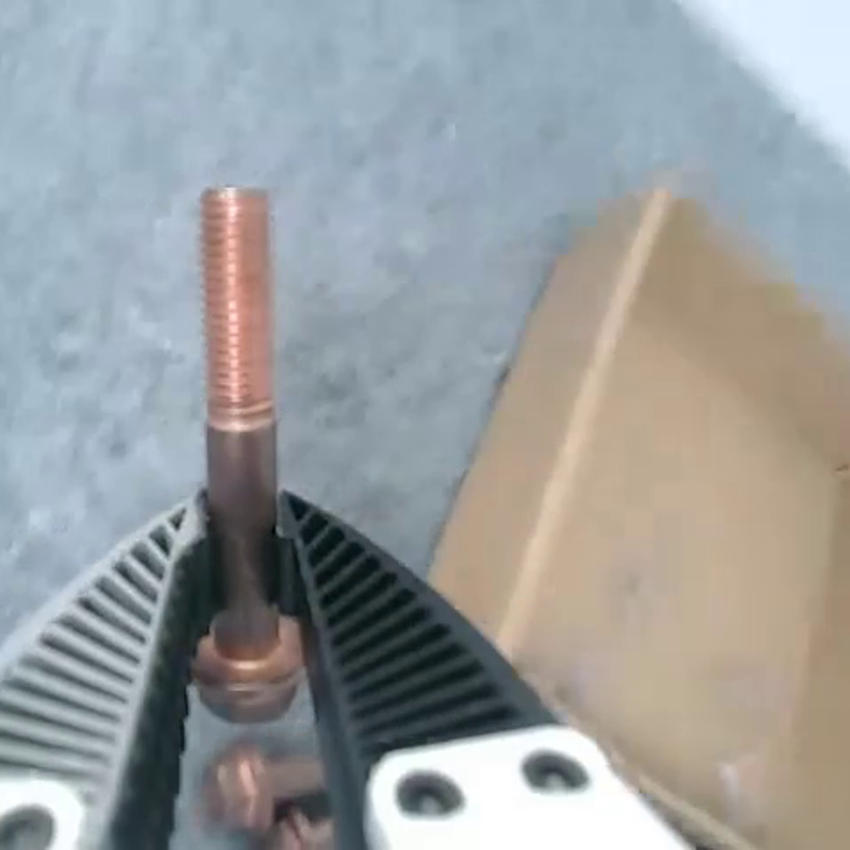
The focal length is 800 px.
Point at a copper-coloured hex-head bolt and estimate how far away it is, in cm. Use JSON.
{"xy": [245, 787], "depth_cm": 16.6}
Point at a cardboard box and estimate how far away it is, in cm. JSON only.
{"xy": [661, 535], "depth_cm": 24.2}
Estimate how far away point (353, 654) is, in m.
0.09
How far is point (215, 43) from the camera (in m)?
0.23
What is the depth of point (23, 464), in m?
0.17
